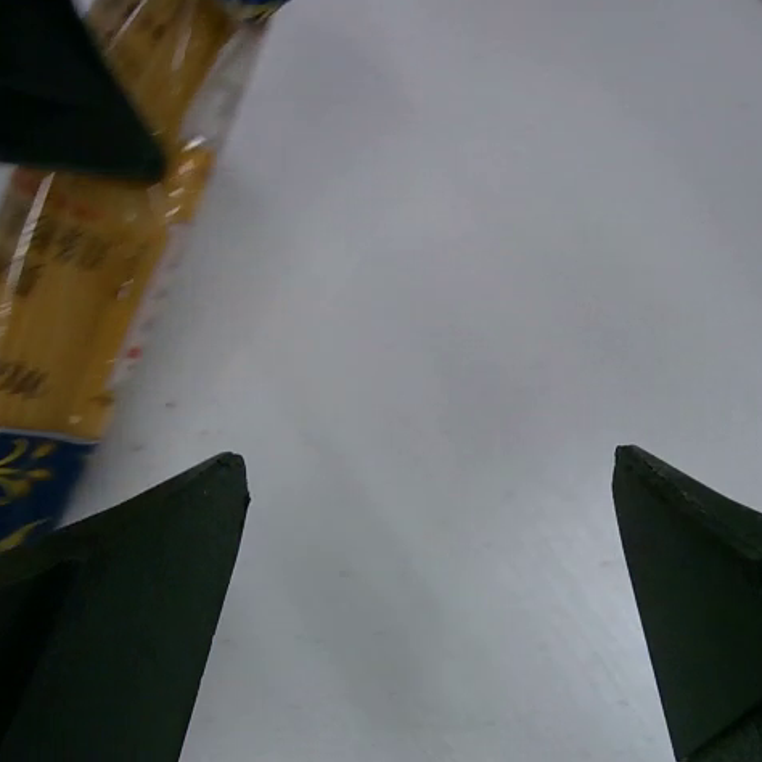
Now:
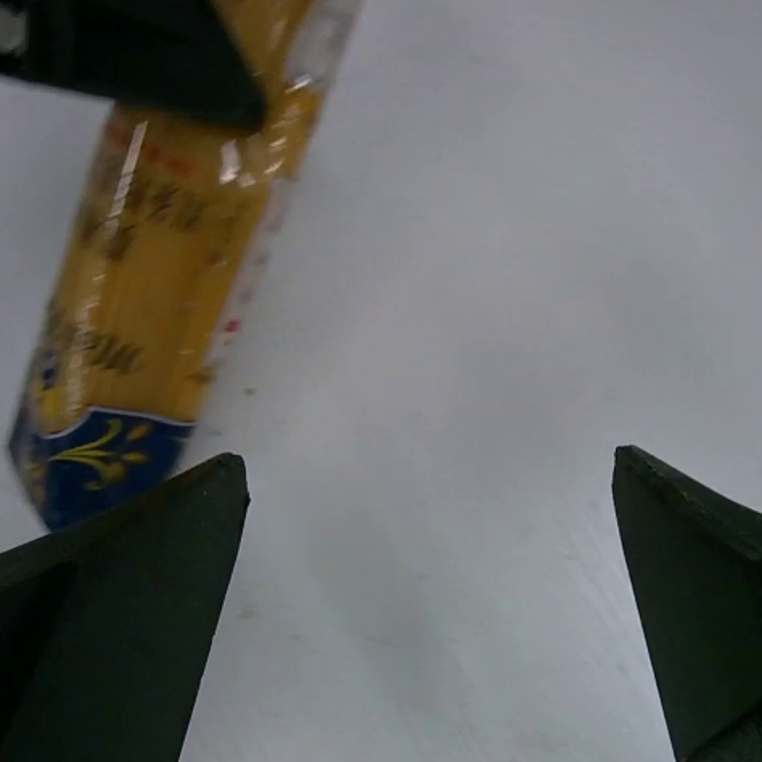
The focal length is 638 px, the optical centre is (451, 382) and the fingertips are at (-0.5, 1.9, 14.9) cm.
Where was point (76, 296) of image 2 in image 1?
out of view
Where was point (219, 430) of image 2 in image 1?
[140, 444]
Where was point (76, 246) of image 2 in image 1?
out of view
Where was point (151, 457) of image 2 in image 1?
[56, 473]
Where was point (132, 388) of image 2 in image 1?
[38, 410]
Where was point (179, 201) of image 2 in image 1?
[84, 243]
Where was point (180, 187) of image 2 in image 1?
[86, 230]
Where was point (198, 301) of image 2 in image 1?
[101, 331]
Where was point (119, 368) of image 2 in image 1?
[25, 393]
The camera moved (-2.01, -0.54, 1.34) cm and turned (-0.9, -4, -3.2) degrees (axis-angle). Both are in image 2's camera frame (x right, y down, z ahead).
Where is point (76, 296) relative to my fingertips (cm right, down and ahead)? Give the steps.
In image 1: out of view, so can't triangulate
Depth by eye ≈ 22.4 cm
Right of the camera ≈ -13.3 cm
Down from the camera ≈ -3.1 cm
Offset = (right, down, depth) − fingertips = (-13.3, -3.1, 22.4) − (-0.5, 1.9, 14.9) = (-12.8, -5.0, 7.5) cm
Between the fingers? no
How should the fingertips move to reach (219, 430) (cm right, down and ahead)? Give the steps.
In image 1: (140, 444)
Lens distortion: small
Corrected for the turn = (140, 444) rotated by (0.9, 4, 3.2) degrees = (191, 416)
Shift in x = 191 − 219 = -28 px
Pixels from centre = 191 − 451 = -260 px
Depth = (focal length × move right − pixels from centre × move ahead) / shift = (638 × (-2.01) − (-260) × 1.34) / (-28) = (-1282.38 − (-348.4)) / (-28) = -933.98 / (-28) = 33.4 cm
Right of the camera = (x − centre x) × depth / focal length = (219 − 451) × 33.4 / 638 = -12.1 cm
Down from the camera = (y − centre y) × depth / focal length = (430 − 382) × 33.4 / 638 = 2.5 cm
Offset = (right, down, depth) − fingertips = (-12.1, 2.5, 33.4) − (-0.5, 1.9, 14.9) = (-11.6, 0.6, 18.5) cm
Between the fingers? no
